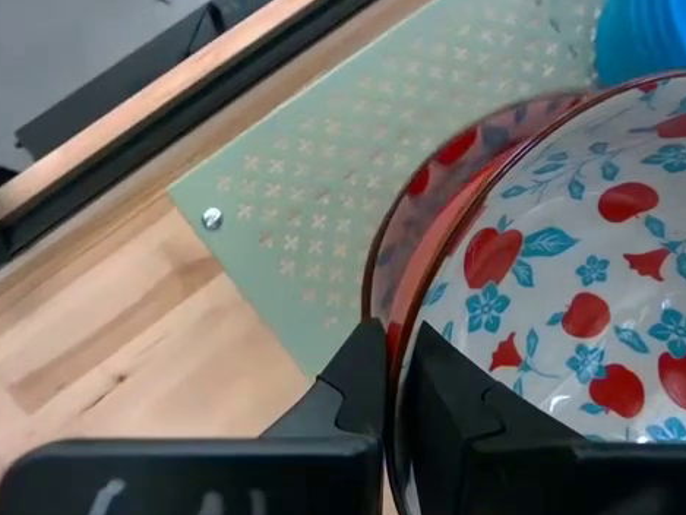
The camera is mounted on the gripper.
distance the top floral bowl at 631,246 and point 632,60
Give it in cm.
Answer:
~9.9 cm
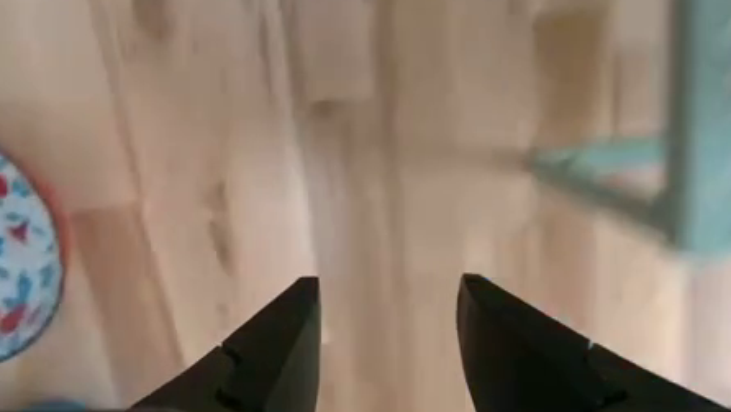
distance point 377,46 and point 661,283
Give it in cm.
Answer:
~22.7 cm
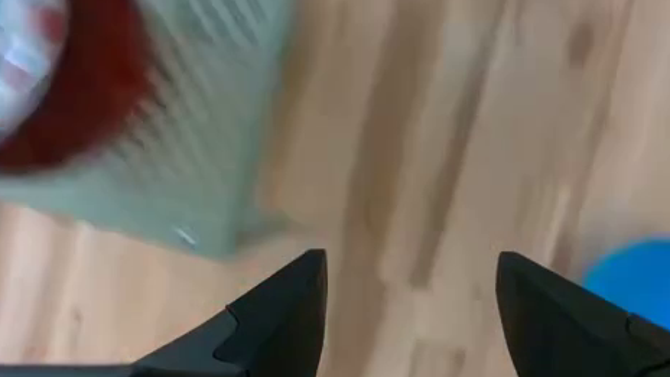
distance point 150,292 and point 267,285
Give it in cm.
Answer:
~36.8 cm
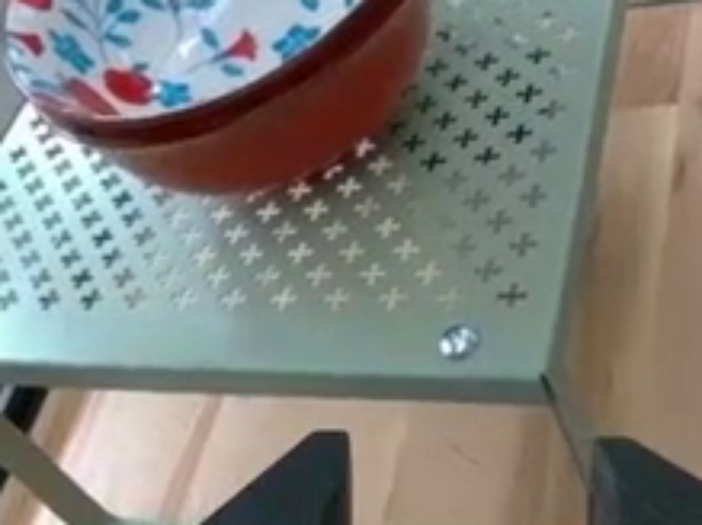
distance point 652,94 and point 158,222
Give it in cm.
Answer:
~25.8 cm
